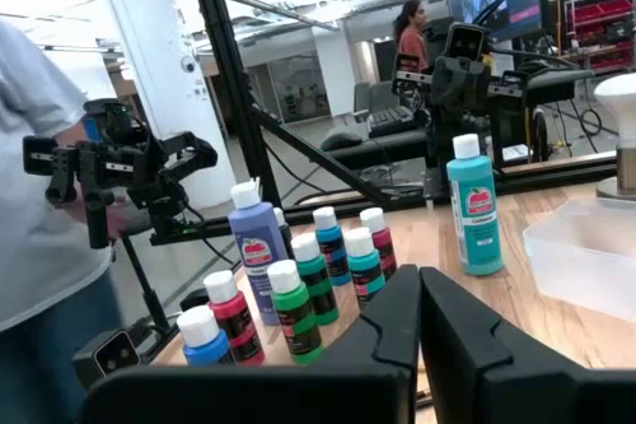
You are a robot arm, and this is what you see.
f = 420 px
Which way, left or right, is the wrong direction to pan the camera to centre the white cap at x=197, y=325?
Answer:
right
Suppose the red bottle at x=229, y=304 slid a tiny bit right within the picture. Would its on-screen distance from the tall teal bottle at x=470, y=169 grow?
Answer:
no
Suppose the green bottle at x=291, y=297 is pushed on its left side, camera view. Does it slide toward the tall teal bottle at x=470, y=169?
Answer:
yes
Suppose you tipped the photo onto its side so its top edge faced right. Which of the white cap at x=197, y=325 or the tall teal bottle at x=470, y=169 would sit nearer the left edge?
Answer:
the white cap
